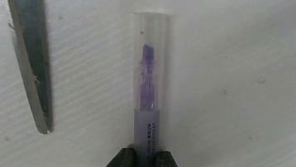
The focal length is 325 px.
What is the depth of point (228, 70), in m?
0.138
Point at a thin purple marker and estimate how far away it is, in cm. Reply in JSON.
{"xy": [147, 81], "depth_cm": 13.8}
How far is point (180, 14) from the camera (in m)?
0.129
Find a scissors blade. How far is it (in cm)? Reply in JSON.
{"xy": [28, 23], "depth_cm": 12.5}
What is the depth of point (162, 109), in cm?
14.2
